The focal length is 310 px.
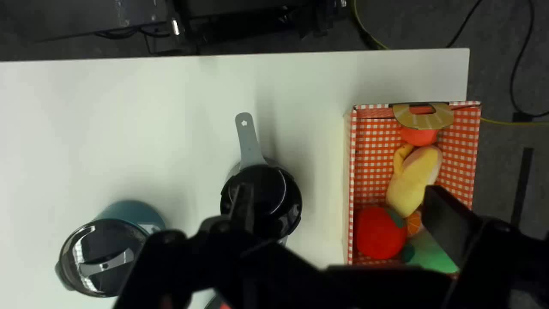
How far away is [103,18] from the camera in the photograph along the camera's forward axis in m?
0.408

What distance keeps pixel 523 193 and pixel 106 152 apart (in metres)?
1.787

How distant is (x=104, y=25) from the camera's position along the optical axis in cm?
41.0

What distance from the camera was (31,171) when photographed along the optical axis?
1.547 ft

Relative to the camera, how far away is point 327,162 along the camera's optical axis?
52.7 centimetres

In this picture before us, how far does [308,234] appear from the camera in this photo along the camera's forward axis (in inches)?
21.66

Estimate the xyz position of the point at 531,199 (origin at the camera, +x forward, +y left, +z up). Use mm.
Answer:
(1525, -1236, -214)

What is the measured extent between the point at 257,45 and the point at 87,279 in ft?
3.231

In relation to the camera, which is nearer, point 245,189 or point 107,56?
point 245,189

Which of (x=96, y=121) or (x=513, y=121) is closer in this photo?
(x=96, y=121)

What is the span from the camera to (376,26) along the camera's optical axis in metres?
1.258

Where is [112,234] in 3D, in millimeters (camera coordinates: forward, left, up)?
(416, 216, -105)

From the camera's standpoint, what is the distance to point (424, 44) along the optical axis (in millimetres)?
1298

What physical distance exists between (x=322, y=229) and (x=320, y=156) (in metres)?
0.133

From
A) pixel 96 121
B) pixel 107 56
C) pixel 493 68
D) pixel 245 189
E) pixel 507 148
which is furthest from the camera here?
pixel 507 148

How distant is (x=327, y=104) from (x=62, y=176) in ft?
1.390

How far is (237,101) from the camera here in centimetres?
48.8

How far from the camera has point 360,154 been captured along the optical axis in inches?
20.59

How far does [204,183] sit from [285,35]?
867 mm

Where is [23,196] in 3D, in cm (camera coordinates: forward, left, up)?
(47.8, 38.3, -6.2)

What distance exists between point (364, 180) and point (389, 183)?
40 millimetres

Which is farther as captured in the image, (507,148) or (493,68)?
(507,148)

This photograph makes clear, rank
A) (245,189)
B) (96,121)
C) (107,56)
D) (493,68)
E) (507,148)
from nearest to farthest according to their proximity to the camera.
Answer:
(245,189), (96,121), (107,56), (493,68), (507,148)
